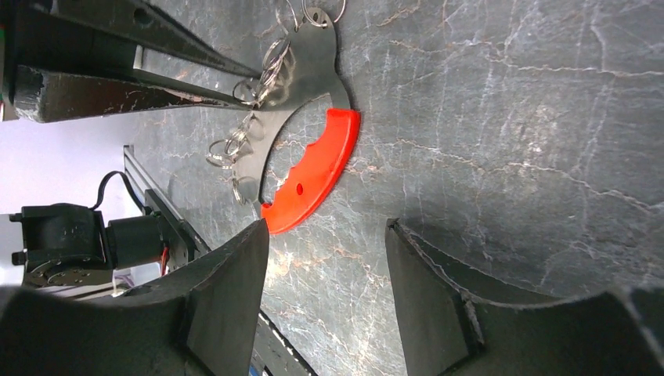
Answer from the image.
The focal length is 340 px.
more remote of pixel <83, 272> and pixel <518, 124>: pixel <83, 272>
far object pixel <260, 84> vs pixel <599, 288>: pixel <260, 84>
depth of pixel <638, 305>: 32 millimeters
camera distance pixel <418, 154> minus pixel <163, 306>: 82 millimeters
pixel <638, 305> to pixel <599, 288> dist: 82 millimeters
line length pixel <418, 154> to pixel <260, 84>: 134 millimeters
